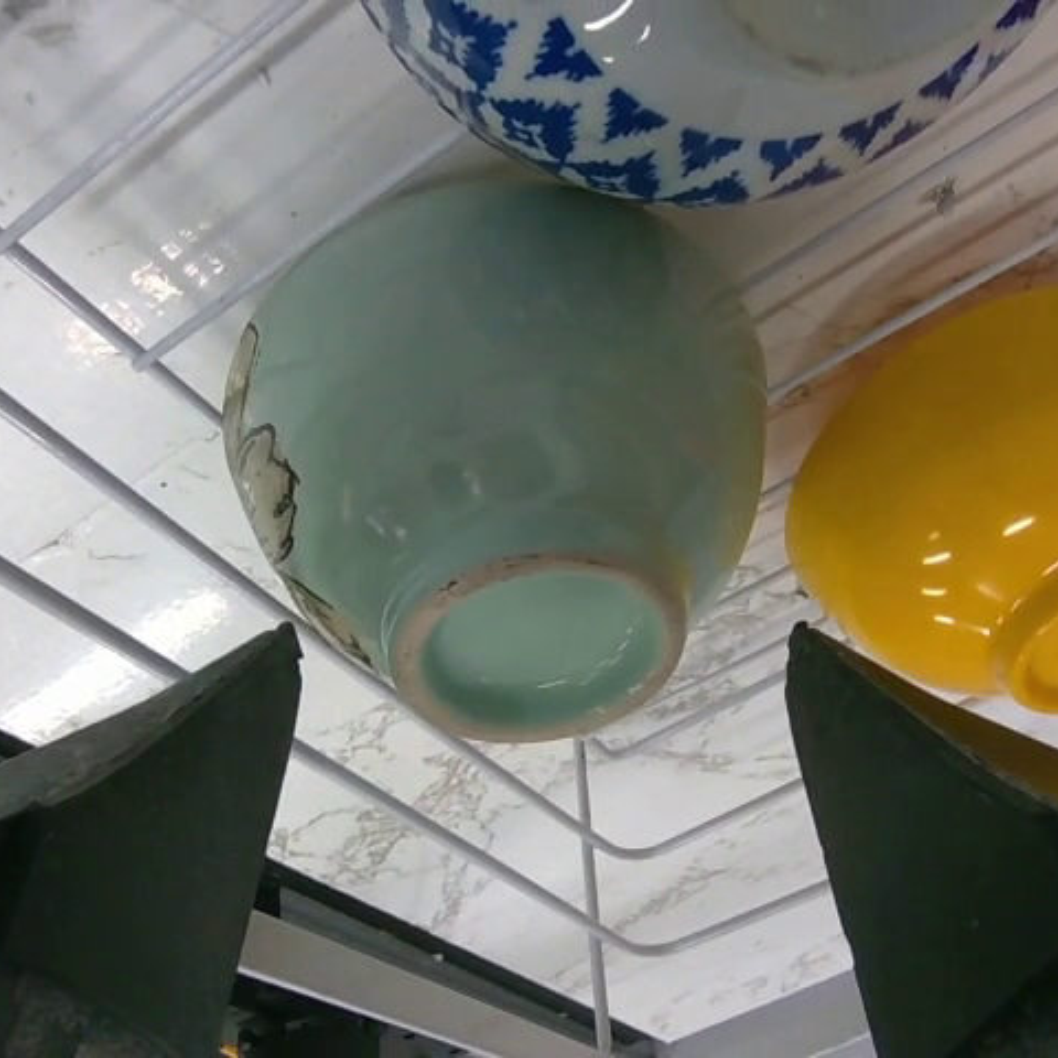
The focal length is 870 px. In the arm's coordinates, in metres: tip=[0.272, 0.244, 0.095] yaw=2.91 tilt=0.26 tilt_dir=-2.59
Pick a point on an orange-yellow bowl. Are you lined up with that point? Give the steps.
Orange-yellow bowl: at (1023, 512)
Spot straight below the gripper: (537, 640)
Error right in the image ≈ 0.106 m
Error up in the image ≈ 0.001 m
Image right, in the arm's axes = (cos(yaw), sin(yaw)) = (cos(2.91), sin(2.91)) = (-0.973, 0.230)
Image up, in the arm's axes = (-sin(yaw), cos(yaw)) = (-0.230, -0.973)
Move = error right × image right + error up × image up = 0.106 × (-0.973, 0.230) + 0.001 × (-0.230, -0.973) = (-0.103, 0.023) m
Goal = tip + move = (0.272, 0.244) + (-0.103, 0.023) = (0.169, 0.267) m
Distance to move = √((-0.103)² + 0.023²) = 0.106 m
Lined up (within 0.02 m)? 0.106 ≥ 0.02, so no
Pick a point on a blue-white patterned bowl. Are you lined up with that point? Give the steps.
Blue-white patterned bowl: at (646, 100)
Spot straight below the gripper: (537, 640)
Error right in the image ≈ 0.017 m
Error up in the image ≈ 0.084 m
Image right, in the arm's axes = (cos(yaw), sin(yaw)) = (cos(2.91), sin(2.91)) = (-0.973, 0.230)
Image up, in the arm's axes = (-sin(yaw), cos(yaw)) = (-0.230, -0.973)
Move = error right × image right + error up × image up = 0.017 × (-0.973, 0.230) + 0.084 × (-0.230, -0.973) = (-0.036, -0.078) m
Goal = tip + move = (0.272, 0.244) + (-0.036, -0.078) = (0.236, 0.166) m
Distance to move = √((-0.036)² + (-0.078)²) = 0.086 m
Lined up (within 0.02 m)? 0.086 ≥ 0.02, so no
